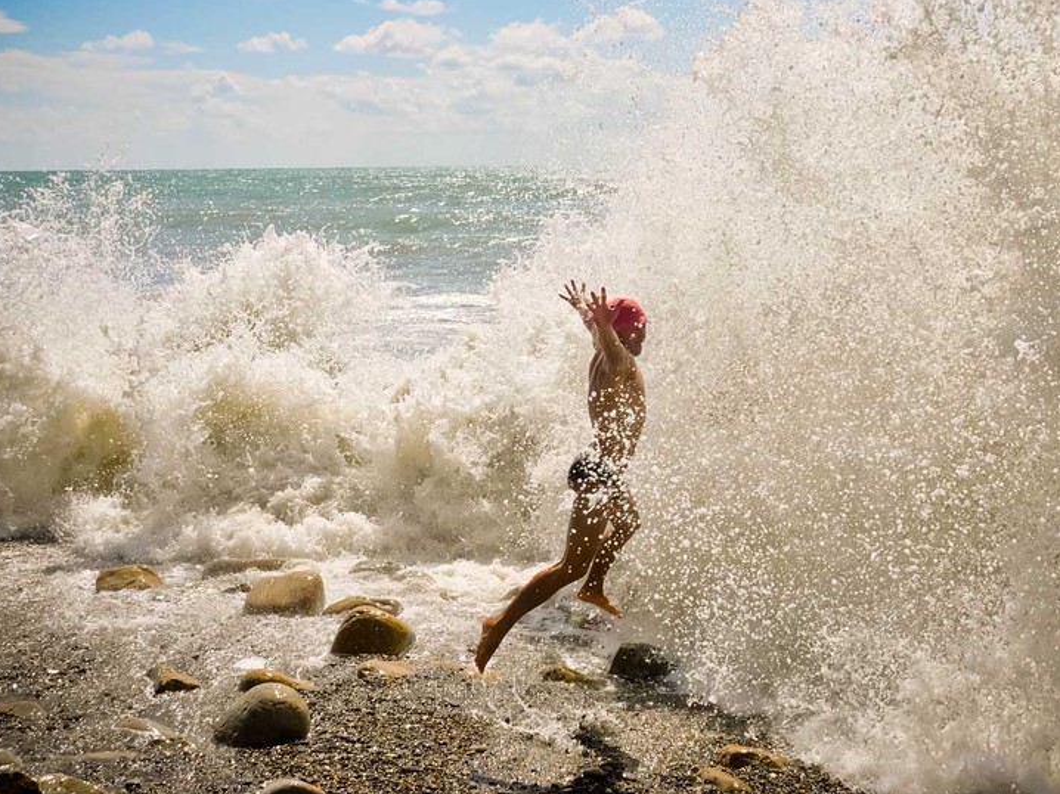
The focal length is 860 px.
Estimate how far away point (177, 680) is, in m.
4.059
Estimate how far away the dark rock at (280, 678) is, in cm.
407.8
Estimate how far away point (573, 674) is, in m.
4.303
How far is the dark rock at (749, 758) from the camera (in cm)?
351.4
